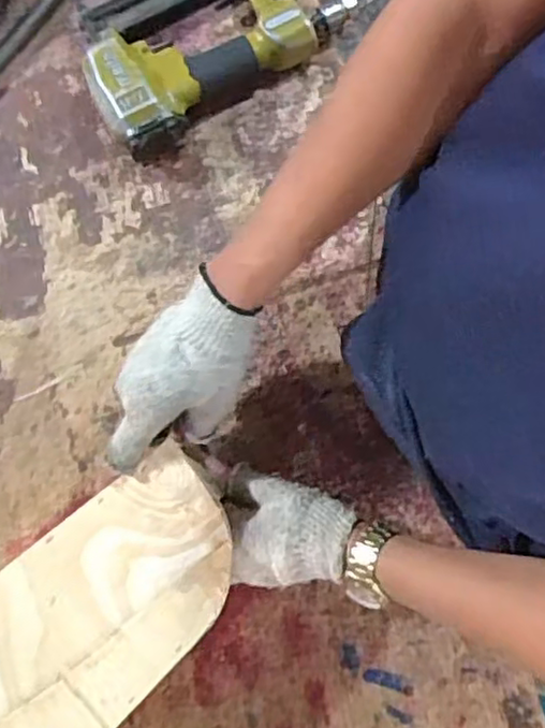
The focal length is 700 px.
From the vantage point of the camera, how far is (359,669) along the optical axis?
0.597m

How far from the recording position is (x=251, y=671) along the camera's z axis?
1.978 ft

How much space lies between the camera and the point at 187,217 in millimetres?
630

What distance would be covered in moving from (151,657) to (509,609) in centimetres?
24.7

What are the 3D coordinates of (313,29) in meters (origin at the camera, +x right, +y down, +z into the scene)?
(0.037, -0.296, 0.590)

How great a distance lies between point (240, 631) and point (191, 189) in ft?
1.237

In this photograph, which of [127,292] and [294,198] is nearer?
[294,198]

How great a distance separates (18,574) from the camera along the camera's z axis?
0.530 meters

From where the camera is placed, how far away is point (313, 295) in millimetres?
615

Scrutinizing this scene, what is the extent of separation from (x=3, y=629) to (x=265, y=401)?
0.822 ft

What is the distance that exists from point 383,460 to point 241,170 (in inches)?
11.18

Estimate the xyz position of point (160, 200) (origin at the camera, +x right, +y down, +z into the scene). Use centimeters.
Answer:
(-9.9, -15.1, 63.4)

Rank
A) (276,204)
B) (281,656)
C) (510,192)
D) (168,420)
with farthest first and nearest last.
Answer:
(281,656), (168,420), (276,204), (510,192)

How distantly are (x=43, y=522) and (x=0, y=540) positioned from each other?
3.9 centimetres

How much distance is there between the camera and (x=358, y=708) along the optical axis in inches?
23.52

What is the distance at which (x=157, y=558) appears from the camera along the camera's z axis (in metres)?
0.523

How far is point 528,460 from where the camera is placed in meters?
0.346

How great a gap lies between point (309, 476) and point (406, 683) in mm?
180

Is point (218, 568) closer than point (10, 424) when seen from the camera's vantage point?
Yes

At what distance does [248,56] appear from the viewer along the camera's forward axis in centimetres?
59.8

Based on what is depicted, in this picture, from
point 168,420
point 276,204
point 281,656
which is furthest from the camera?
point 281,656

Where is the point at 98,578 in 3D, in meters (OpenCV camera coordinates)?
(-0.119, 0.146, 0.526)

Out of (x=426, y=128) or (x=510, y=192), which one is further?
(x=426, y=128)
